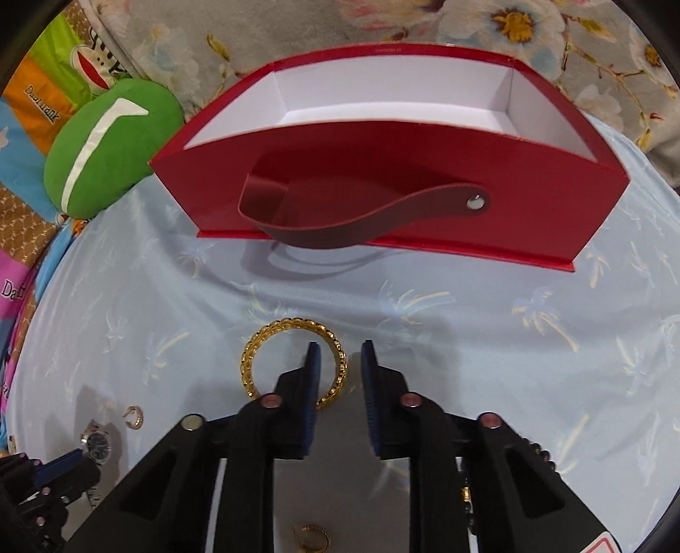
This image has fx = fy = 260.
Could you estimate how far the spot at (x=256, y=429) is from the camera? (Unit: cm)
6.5
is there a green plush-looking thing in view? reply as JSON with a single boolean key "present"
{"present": true}
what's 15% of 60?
It's 9
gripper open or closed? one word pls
Open
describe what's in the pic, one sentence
A dark two-jawed gripper reaches over a pale blue patterned cloth with a gold bangle, other small jewelry, an open red box with a strap handle, and a green cushion-like object with a white stripe.
